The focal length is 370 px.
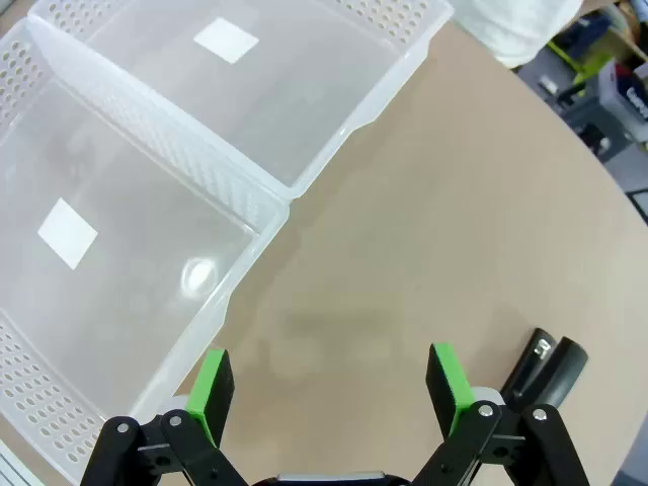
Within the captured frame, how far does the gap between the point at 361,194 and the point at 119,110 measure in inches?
7.67

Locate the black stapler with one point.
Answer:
(558, 359)

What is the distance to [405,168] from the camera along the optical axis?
0.937 ft

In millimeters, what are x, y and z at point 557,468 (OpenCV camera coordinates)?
(58, 54, 66)

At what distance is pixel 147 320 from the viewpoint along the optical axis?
0.774 ft

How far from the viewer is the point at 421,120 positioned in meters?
0.295

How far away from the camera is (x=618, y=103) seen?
96.7cm

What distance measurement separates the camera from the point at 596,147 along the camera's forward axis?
119.0 cm

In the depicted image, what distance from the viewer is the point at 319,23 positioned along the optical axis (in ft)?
0.961

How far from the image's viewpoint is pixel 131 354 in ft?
0.756

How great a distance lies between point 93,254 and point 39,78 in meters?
0.183

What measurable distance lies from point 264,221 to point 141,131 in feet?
0.391

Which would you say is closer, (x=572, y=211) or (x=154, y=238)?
(x=154, y=238)

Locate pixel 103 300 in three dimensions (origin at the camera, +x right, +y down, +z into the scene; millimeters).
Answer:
(-161, 37, 233)

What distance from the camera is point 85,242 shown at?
236mm

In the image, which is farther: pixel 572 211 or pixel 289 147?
pixel 572 211

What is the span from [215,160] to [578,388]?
14.91 inches

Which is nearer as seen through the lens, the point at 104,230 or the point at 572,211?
the point at 104,230
